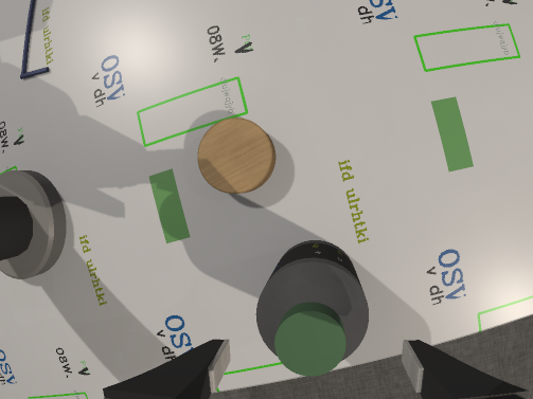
Determine the left-right offset of the cylinder at column 236, row 156 from the fingertips. -> Left by 0.051m.
Relative to the gripper, how far over to the left or right is the hex key at column 28, row 43? -> Left by 0.247m.
How far forward must the end effector still travel before its fingertips draw level with the cylinder at column 236, row 156? -> 0.104m.
Align with pixel column 472, row 312: left or right? -> Right.
What's the lateral misalignment of pixel column 402, row 37 relative to the jaws? -> Right by 0.061m.
Could you tell me the side and height adjustment to line the gripper up with the bottle at column 313, row 308? -> Left by 0.001m, up by 0.015m.
